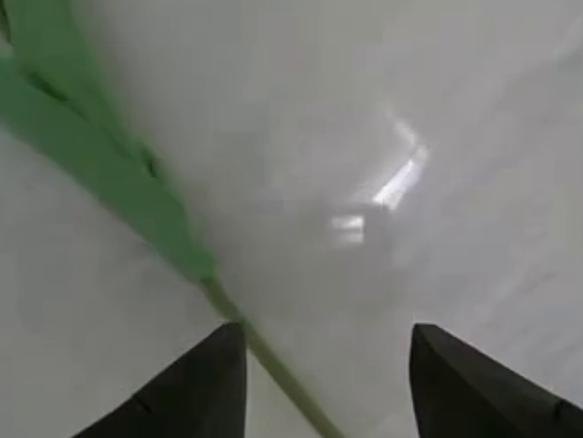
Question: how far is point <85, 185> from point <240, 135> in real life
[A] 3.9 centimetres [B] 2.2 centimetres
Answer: [A] 3.9 centimetres

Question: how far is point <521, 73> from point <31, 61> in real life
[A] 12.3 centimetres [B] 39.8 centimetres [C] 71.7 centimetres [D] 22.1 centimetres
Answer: [A] 12.3 centimetres

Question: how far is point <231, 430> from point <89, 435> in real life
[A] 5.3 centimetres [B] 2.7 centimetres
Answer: [B] 2.7 centimetres

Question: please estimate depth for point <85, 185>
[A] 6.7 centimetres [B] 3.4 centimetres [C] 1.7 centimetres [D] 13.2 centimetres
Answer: [D] 13.2 centimetres

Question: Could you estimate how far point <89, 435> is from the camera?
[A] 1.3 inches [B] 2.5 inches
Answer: [B] 2.5 inches

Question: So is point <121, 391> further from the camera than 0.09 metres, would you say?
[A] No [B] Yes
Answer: [B] Yes

